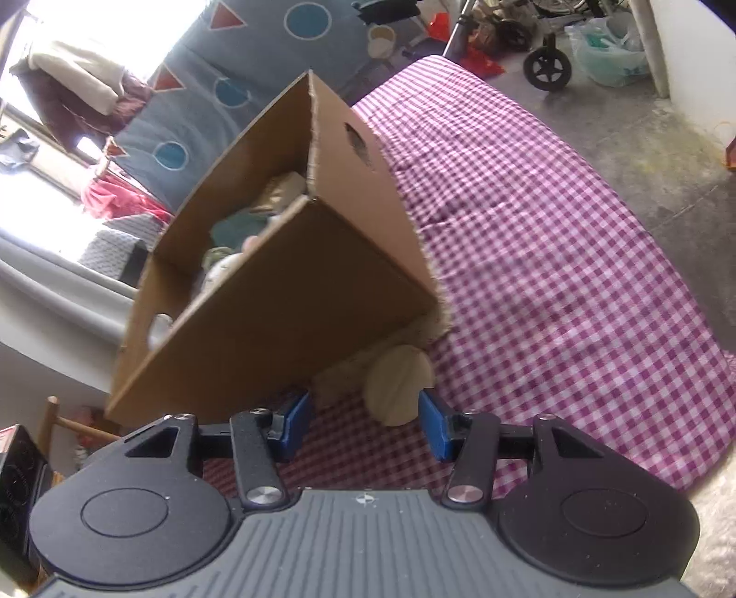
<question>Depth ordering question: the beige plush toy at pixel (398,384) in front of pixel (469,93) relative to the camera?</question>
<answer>yep</answer>
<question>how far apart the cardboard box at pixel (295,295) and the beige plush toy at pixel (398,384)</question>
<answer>8.2 centimeters</answer>
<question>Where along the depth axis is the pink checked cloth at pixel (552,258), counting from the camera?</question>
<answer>17.8 centimeters</answer>
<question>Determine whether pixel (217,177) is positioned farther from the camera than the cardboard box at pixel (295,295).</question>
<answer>yep</answer>
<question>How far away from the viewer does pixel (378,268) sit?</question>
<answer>18.0 centimeters</answer>
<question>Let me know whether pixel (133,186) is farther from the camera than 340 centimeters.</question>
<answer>nope</answer>
